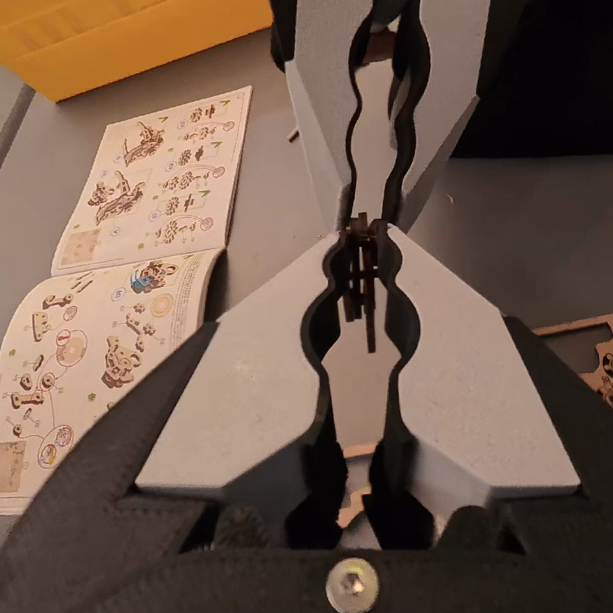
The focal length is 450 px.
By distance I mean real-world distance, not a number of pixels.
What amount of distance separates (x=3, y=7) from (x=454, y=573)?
19.06 inches

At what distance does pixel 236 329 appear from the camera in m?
0.097

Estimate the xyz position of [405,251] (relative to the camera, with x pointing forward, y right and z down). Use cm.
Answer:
(11.5, 2.7, -1.5)

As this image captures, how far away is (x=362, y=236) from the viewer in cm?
14.3

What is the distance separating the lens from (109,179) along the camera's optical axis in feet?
1.232

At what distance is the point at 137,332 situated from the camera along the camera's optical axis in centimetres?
27.7

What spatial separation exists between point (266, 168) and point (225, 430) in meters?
0.266

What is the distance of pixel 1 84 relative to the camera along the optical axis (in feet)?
1.743

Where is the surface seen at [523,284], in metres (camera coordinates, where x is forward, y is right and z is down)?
(0.210, 0.109, -0.011)

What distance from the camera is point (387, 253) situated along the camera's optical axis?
119 mm

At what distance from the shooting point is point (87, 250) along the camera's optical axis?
0.344 m

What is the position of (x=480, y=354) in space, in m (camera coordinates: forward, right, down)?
(0.083, 0.034, 0.009)

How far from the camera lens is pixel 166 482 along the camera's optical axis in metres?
0.071

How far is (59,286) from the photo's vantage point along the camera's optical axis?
1.077ft
